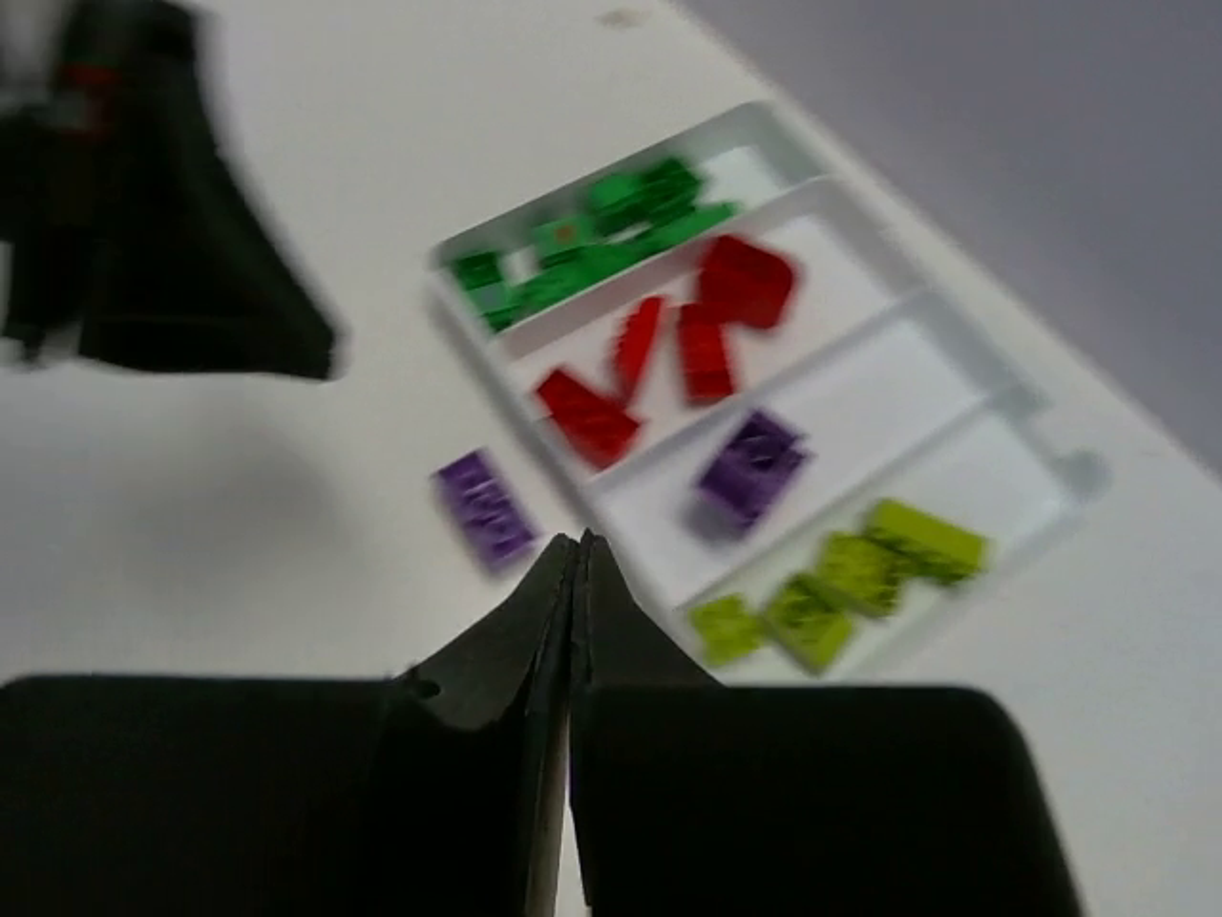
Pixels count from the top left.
When the white tray located at x=909, y=409 is dragged toward the photo's centre, which side of it trails, right or left? right
In a left-right flipped copy of this picture, which side would the red lego located at x=749, y=281 be on relative to the purple lego located at x=482, y=505, left or right? left
For someone being photographed and looking back at this camera, is the white tray located at x=909, y=409 on their right or left? left
If this photo were flipped upside down, would the purple lego located at x=482, y=505 appear above the red lego located at x=749, y=281? yes
To start with the leftmost of the two items in the image, which should the arm pick up, the red lego located at x=749, y=281 or the purple lego located at x=482, y=505? the purple lego
Scanning this photo from bottom to top, which do you reach first, the purple lego located at x=482, y=505 or the red lego located at x=749, y=281? the purple lego
